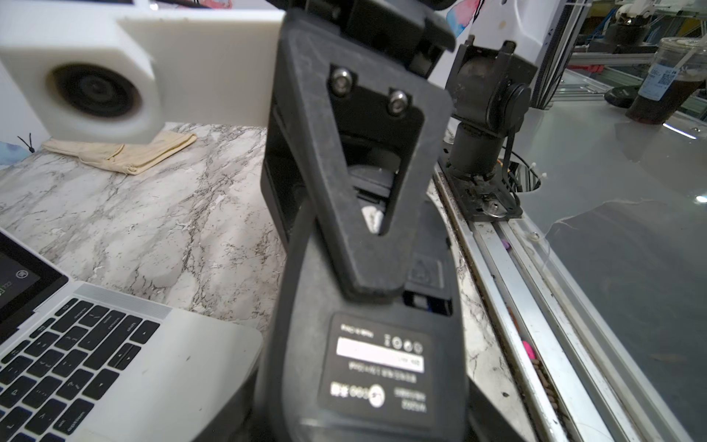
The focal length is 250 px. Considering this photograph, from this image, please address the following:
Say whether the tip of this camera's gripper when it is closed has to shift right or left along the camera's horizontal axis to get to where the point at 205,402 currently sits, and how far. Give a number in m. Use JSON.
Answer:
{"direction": "left", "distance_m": 0.106}

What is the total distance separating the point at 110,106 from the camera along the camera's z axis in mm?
76

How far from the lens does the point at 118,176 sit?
385 millimetres

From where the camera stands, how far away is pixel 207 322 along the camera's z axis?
0.211 m

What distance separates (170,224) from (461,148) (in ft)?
1.285

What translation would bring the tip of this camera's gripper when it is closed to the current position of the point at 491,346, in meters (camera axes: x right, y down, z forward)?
(0.112, 0.043, 0.110)

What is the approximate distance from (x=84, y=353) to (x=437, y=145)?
292 mm

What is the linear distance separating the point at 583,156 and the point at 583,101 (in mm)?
310

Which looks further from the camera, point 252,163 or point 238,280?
point 252,163

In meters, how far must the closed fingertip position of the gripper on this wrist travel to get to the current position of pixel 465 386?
0.047

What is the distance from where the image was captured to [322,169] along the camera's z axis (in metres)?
0.063

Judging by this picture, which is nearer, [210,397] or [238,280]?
[210,397]

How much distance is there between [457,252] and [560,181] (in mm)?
224

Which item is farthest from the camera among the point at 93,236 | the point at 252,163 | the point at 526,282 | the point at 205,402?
the point at 252,163

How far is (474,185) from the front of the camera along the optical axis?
0.336 metres

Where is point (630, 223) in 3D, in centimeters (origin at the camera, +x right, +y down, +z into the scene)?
(33.3, -0.2, 30.1)

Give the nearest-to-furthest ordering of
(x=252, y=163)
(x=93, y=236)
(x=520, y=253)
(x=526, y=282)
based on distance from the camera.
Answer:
(x=526, y=282) < (x=520, y=253) < (x=93, y=236) < (x=252, y=163)

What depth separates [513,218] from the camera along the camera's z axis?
11.97 inches

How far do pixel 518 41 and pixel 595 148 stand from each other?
298mm

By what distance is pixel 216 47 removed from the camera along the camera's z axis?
0.082m

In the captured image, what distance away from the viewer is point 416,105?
79 mm

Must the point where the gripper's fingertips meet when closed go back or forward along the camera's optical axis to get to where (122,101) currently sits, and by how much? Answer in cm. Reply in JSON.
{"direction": "back", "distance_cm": 1.9}

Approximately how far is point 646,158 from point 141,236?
29.47 inches

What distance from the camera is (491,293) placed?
9.30 inches

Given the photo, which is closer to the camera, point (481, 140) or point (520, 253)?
point (520, 253)

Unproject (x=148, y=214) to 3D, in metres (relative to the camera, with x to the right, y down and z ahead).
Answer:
(-0.271, -0.013, 0.322)

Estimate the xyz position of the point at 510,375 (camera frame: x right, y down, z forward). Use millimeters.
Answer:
(118, 108, 190)
